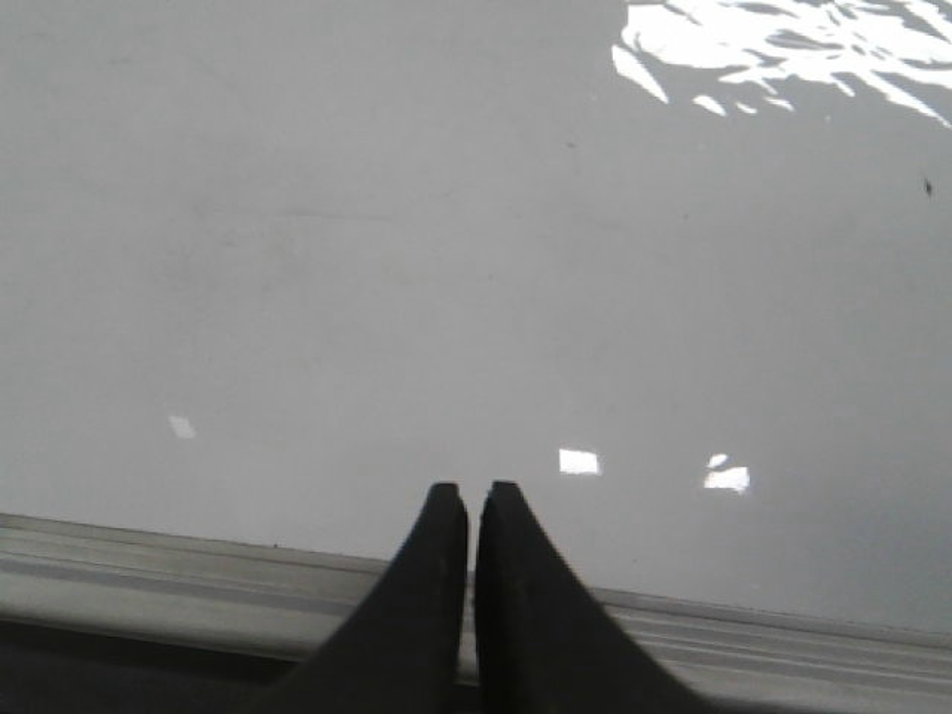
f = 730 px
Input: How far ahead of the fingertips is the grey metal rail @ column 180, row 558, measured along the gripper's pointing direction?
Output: Approximately 3.6 centimetres.
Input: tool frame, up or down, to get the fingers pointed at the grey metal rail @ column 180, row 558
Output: Down.
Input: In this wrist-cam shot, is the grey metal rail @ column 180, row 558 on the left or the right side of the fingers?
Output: Left.
